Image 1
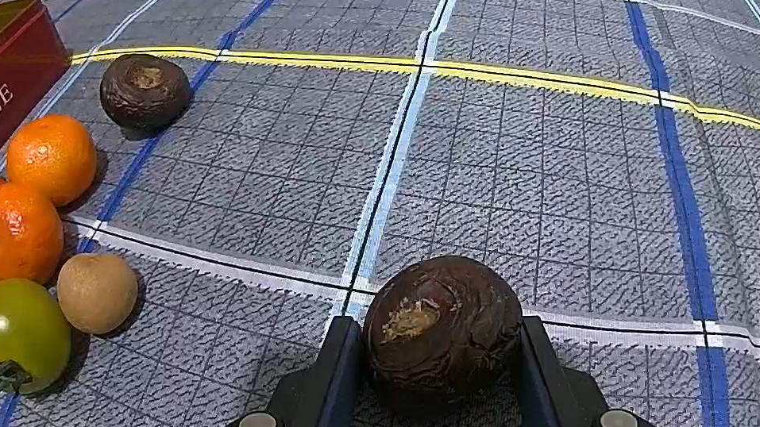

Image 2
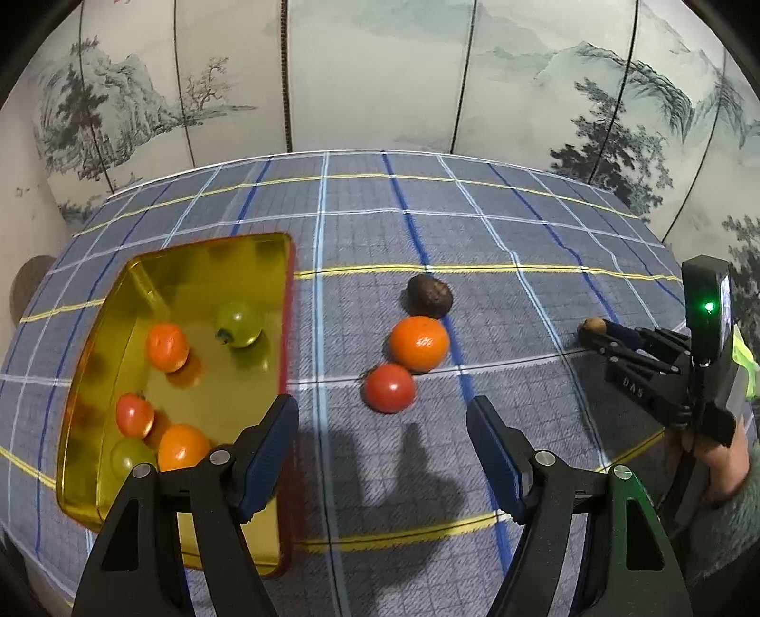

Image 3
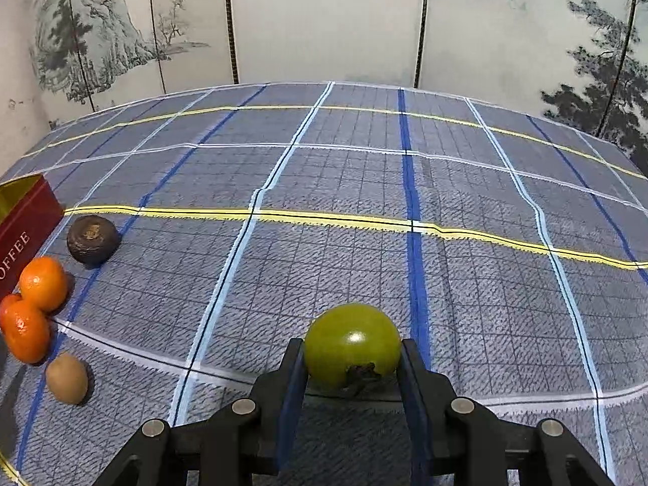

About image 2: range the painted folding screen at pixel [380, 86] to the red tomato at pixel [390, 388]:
81.0 centimeters
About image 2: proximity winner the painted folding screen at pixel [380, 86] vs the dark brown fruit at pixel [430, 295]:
The dark brown fruit
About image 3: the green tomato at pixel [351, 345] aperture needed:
3.4 centimeters
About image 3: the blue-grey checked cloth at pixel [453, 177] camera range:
23.6 centimeters
